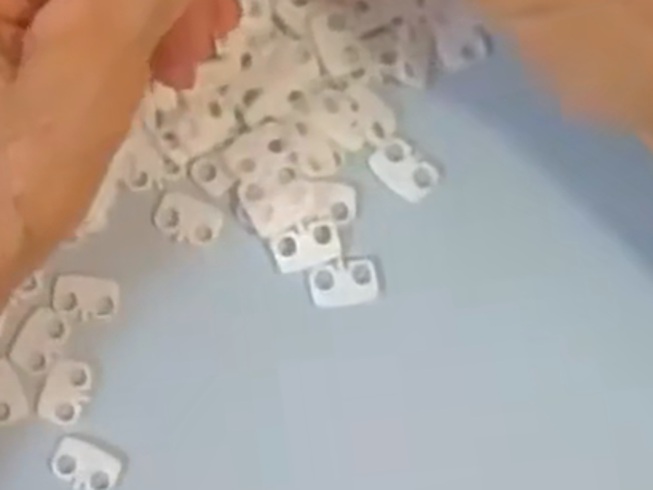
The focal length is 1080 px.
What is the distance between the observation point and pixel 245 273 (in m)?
0.303

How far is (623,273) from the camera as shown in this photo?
317mm

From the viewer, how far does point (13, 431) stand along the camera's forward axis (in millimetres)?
281

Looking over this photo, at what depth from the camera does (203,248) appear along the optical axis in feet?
0.989

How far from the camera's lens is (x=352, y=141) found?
312 millimetres

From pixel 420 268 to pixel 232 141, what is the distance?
0.203ft

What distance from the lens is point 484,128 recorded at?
1.044ft

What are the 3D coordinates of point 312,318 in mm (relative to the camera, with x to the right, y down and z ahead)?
(-5, 20, 305)

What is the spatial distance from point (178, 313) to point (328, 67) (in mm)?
80

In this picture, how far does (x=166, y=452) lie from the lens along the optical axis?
0.958 feet

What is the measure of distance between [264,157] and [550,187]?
7.6 cm

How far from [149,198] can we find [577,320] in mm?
119

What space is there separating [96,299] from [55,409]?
3.3 cm

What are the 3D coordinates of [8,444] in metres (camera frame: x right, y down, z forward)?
(-0.085, 0.054, 0.280)

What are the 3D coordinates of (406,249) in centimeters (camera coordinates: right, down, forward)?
(2.0, 0.2, 31.1)

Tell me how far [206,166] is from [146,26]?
89 mm

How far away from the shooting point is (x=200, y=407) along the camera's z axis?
296 mm

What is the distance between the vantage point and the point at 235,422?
29.8 centimetres
